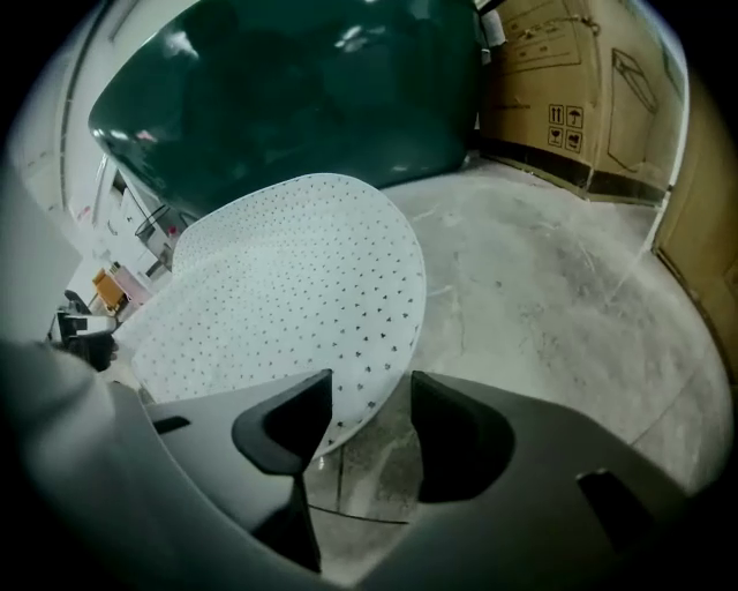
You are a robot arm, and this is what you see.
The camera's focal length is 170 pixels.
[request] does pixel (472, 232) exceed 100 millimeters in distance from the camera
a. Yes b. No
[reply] a. Yes
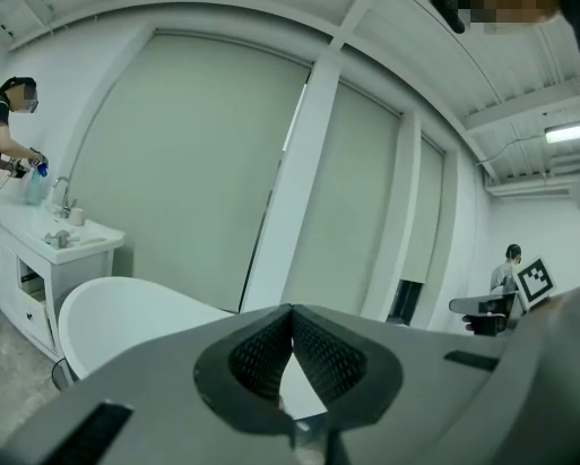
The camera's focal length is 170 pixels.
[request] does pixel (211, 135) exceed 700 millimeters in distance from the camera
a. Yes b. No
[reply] a. Yes
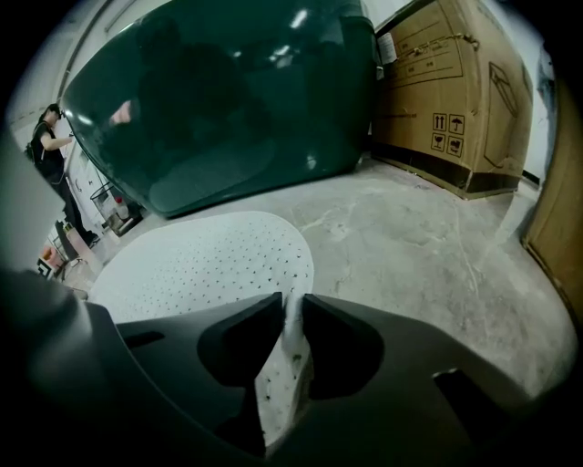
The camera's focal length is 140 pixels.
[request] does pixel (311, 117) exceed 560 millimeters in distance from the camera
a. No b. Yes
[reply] a. No
